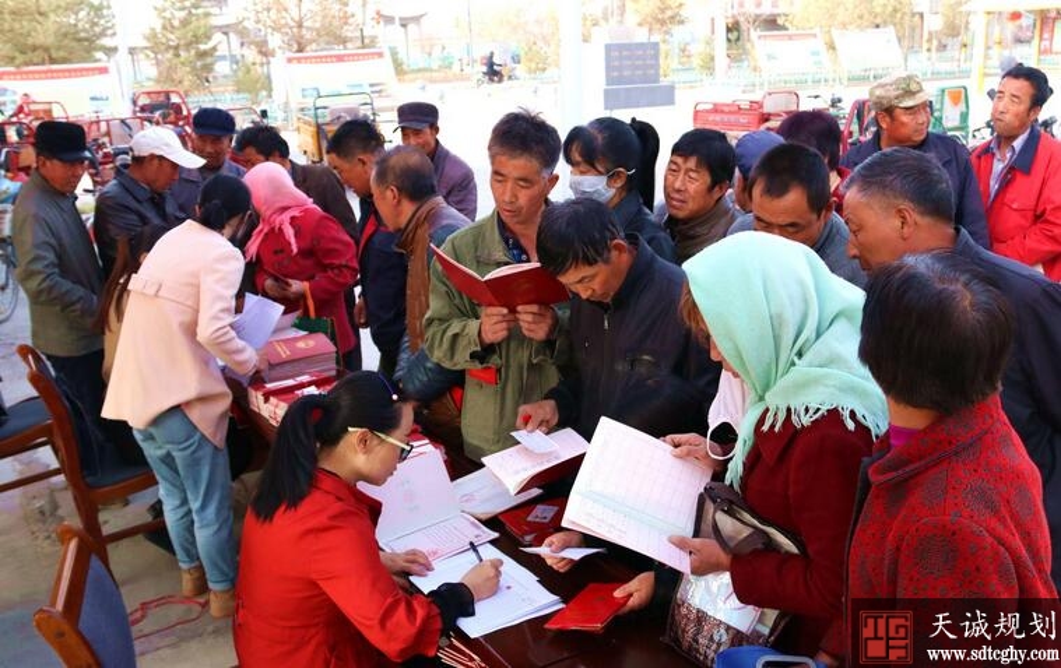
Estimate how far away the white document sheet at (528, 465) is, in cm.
189.4
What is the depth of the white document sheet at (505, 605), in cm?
168.5
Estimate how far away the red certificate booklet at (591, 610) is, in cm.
155.2
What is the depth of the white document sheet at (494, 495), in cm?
207.2
